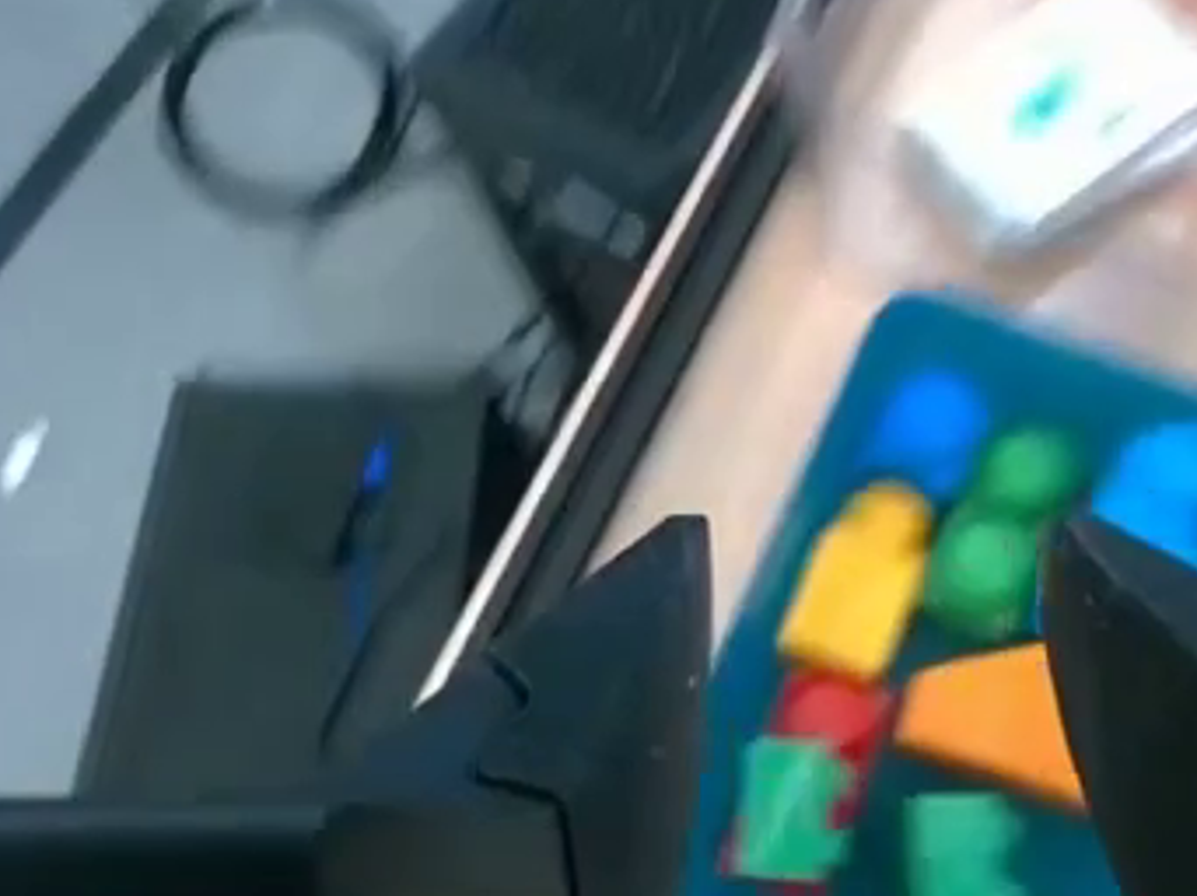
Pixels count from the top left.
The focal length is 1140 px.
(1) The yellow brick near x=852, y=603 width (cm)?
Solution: 3.2cm
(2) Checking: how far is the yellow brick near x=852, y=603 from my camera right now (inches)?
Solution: 13.3in
